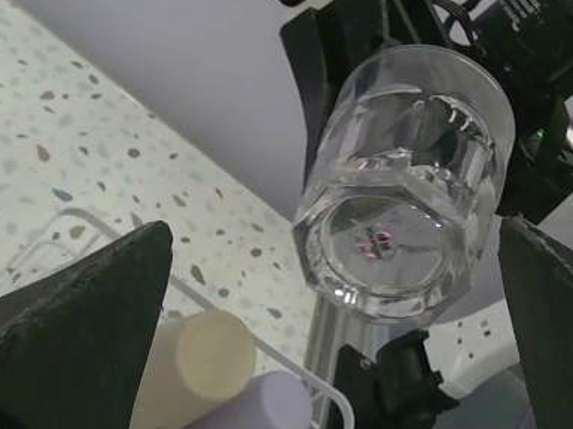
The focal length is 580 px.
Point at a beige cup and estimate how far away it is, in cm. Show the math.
Position in the image: (201, 362)
Opposite edges: (182, 426), (216, 310)
Size in pixels = √((216 - 182)² + (426 - 310)²) = 121 px
Real size ≈ 8.7 cm
Distance = focal length · real size / size in pixels = 580 · 8.7 / 121 = 41.7 cm
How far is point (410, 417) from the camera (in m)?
0.582
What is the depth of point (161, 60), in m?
0.799
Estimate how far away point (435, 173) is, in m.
0.146
